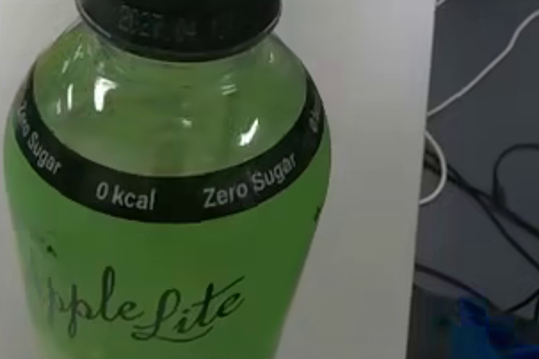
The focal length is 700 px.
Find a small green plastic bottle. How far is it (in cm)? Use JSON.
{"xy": [166, 191], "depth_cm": 11.1}
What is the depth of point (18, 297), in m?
0.282
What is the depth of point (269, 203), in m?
0.117
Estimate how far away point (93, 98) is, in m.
0.114
